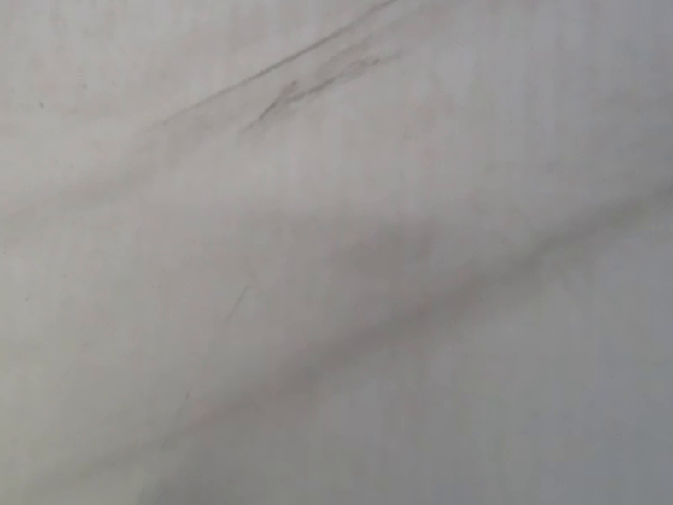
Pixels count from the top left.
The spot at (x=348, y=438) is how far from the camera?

About 0.103 m.

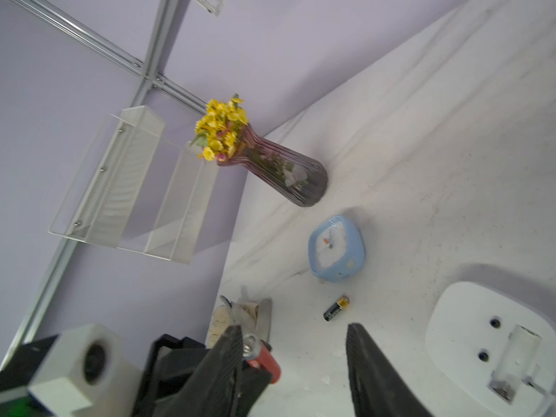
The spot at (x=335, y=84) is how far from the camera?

About 0.606 m.

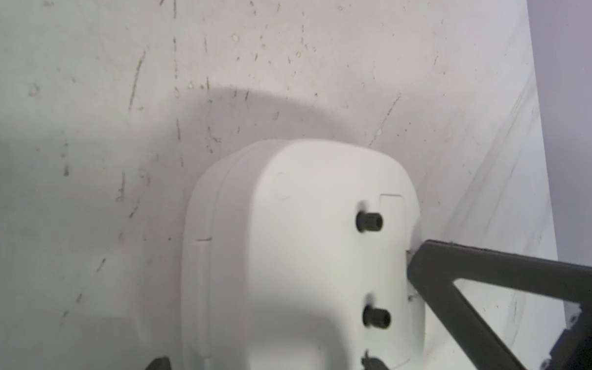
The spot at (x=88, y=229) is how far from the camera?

About 0.091 m.

